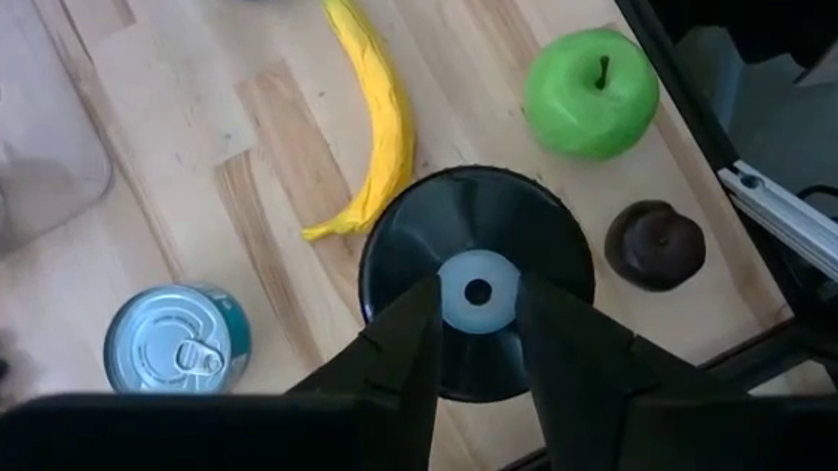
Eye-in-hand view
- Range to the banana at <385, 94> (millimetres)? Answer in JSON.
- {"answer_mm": 310}
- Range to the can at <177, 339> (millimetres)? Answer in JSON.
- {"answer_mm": 310}
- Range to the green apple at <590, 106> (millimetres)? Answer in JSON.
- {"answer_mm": 270}
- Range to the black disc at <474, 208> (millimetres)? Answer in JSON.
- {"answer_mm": 131}
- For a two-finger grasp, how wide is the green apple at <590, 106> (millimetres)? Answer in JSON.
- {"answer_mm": 76}
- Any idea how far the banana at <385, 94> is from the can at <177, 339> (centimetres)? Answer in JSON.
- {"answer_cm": 20.8}
